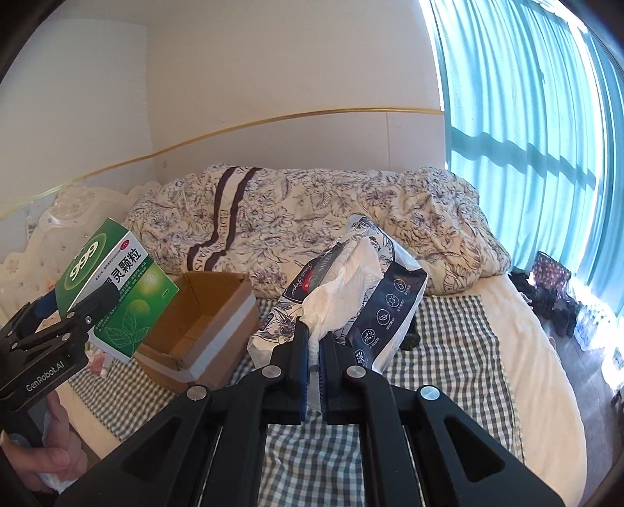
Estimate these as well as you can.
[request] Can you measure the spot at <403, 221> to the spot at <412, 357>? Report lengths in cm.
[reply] Looks like 41.8 centimeters.
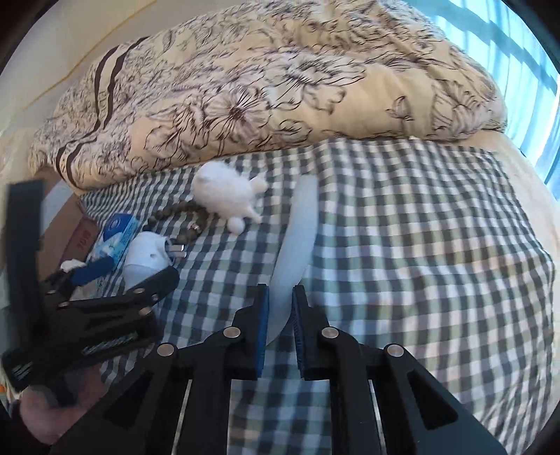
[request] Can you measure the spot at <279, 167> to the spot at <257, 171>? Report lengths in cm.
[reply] Looks like 2.5 centimeters.
